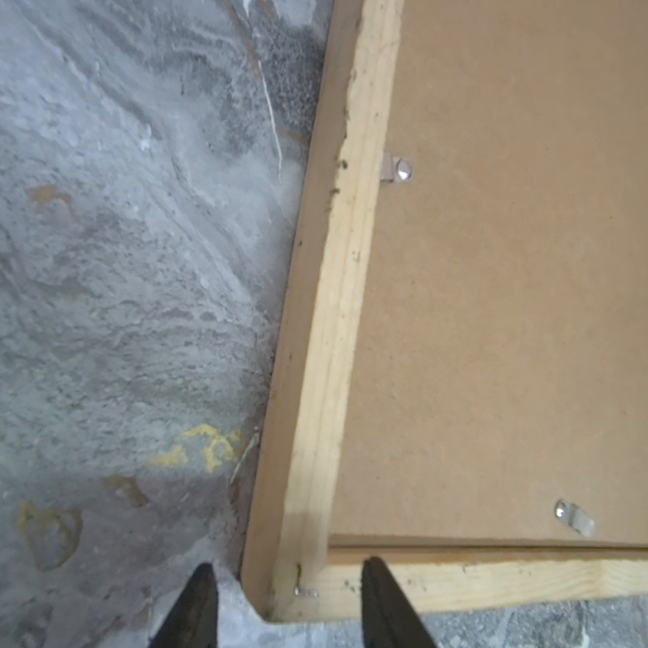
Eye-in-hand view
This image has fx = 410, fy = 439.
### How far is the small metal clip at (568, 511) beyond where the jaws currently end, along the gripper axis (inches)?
2.3 in

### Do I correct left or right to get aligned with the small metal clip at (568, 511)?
right

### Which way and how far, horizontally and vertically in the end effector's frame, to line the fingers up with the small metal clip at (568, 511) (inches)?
right 4.5 in, down 1.6 in

